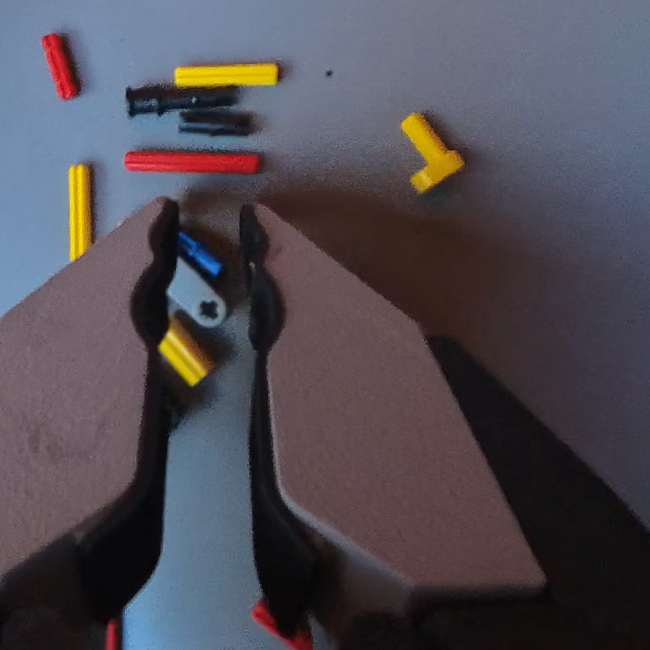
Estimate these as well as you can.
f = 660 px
**Question:** depth of pixel (65, 578)
Use cm. Roughly is fine. Number only.
**Answer:** 6

**Question:** Find the depth of pixel (49, 327). Use cm. Roughly is fine. Number only.
**Answer:** 9

**Question:** How far back from the lens is pixel (44, 407)? Use cm. Roughly is fine. Number only.
**Answer:** 8

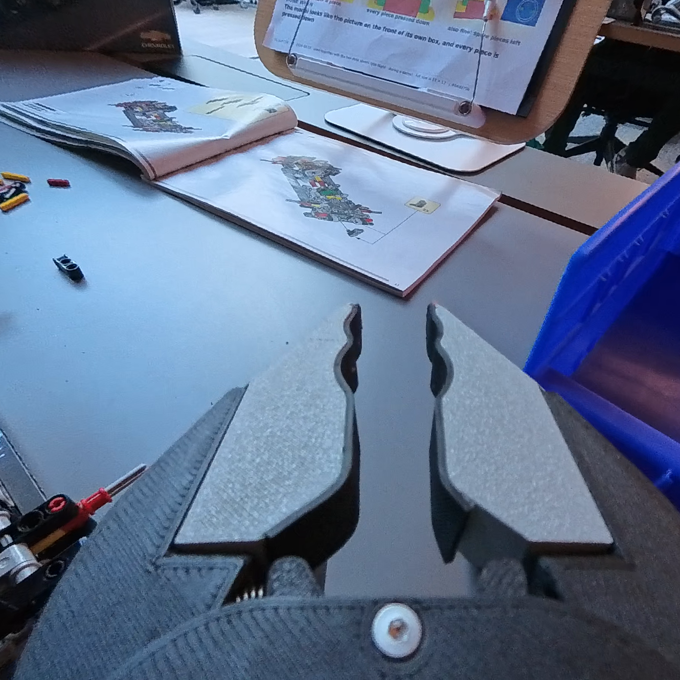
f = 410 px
**Question:** depth of pixel (450, 442)
Use cm. Roughly is fine. Number only.
**Answer:** 8

**Question:** Find the depth of pixel (388, 413). Use cm. Roughly is fine. Number only.
**Answer:** 22

**Question:** How far back from the lens is pixel (316, 348)? Use cm. Roughly is fine. Number only.
**Answer:** 11

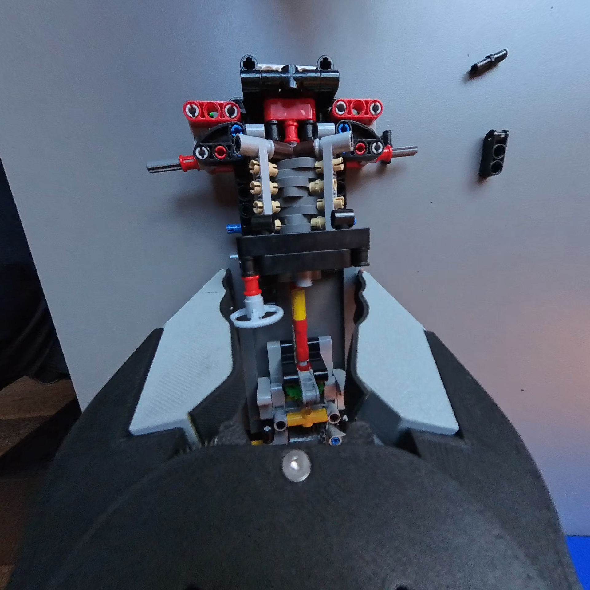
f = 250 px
**Question:** depth of pixel (27, 152)
Use cm. Roughly is fine. Number only.
**Answer:** 13

**Question:** Find the depth of pixel (196, 103). Use cm. Roughly is fine. Number only.
**Answer:** 10

**Question:** How far back from the lens is pixel (268, 358)? Use cm. Roughly is fine. Number only.
**Answer:** 16

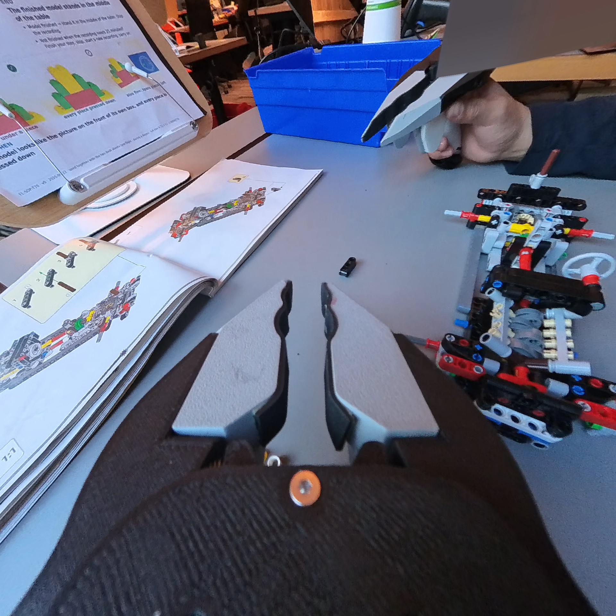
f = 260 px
**Question:** depth of pixel (270, 20)
Use cm. Roughly is fine. Number only.
**Answer:** 262

**Question:** Find the depth of pixel (607, 548). Use cm. Roughly is fine. Number only.
**Answer:** 12

**Question:** How far back from the lens is pixel (201, 367)? Use cm. Roughly is fine. Number only.
**Answer:** 8

